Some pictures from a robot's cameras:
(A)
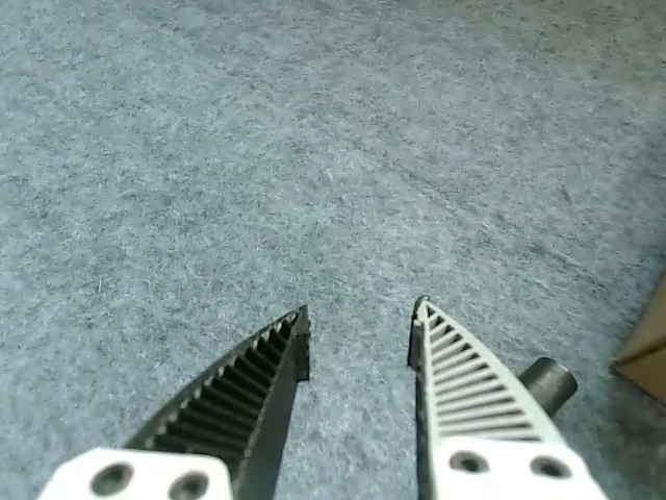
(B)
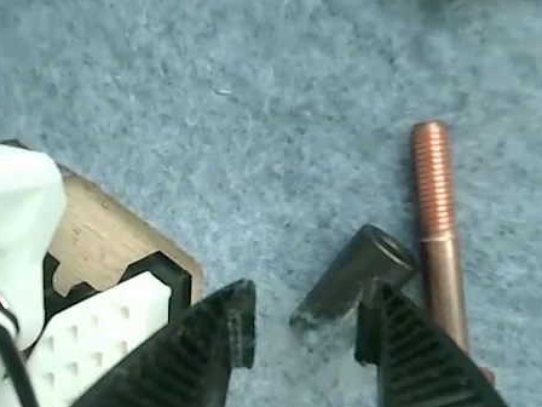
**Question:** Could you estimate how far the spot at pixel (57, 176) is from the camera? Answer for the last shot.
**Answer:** About 13.9 centimetres

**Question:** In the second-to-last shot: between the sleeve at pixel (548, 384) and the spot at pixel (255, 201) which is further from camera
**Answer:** The spot at pixel (255, 201)

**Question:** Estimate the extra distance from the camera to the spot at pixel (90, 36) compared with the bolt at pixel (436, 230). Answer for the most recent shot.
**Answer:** About 2.6 centimetres

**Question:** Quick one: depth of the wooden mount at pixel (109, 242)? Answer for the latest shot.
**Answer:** About 17.0 centimetres

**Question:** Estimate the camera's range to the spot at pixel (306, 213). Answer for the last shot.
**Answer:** About 15.1 centimetres

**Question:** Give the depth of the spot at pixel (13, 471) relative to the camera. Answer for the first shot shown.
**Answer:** About 17.6 centimetres

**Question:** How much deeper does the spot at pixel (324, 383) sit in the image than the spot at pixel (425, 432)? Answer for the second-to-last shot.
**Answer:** About 10.7 centimetres

